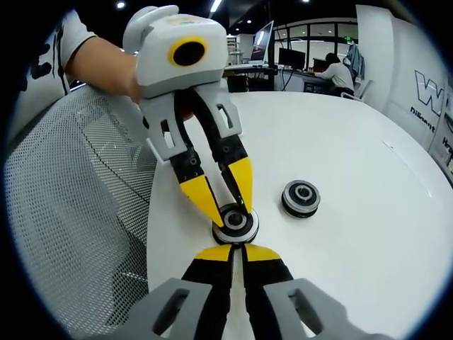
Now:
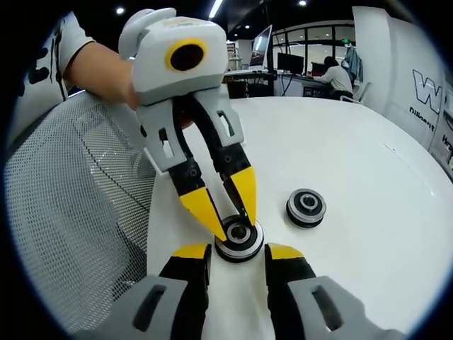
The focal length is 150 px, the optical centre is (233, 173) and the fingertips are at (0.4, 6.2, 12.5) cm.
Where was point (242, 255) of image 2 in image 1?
[237, 241]
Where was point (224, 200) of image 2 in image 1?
[222, 188]
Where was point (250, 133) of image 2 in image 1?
[249, 126]
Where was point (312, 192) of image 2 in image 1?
[307, 183]
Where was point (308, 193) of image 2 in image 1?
[303, 184]
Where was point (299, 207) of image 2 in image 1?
[293, 197]
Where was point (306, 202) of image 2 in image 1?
[300, 192]
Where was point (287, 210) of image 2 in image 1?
[282, 200]
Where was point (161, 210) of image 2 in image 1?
[161, 197]
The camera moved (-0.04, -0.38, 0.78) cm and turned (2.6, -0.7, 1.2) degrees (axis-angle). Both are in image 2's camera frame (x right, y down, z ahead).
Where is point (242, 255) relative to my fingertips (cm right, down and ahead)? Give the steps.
Same point in image 1: (237, 241)
Lens distortion: too large to triangulate
Depth by eye ~ 10.7 cm
Right of the camera ~ 0.7 cm
Down from the camera ~ 6.5 cm
Offset = (right, down, depth) - fingertips = (0.7, 6.5, 10.7) - (0.4, 6.2, 12.5) = (0.3, 0.3, -1.8) cm
Is that point where the fingertips would close? yes
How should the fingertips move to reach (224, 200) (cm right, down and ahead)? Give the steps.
Same point in image 1: (222, 188)
Lens distortion: small
With the camera's turn undone = (222, 188) rotated by (-2.6, 0.7, -1.2) degrees = (224, 195)
Parallax in y = 195 - 200 = -5 px, too small to triangulate
Depth by eye ~ 17.3 cm
Right of the camera = (x - centre x) * depth / focal length = (224 - 233) * 17.3 / 150 = -1.0 cm
Down from the camera = (y - centre y) * depth / focal length = (200 - 173) * 17.3 / 150 = 3.1 cm
Offset = (right, down, depth) - fingertips = (-1.0, 3.1, 17.3) - (0.4, 6.2, 12.5) = (-1.4, -3.1, 4.8) cm
Is that point where the fingertips would close? no
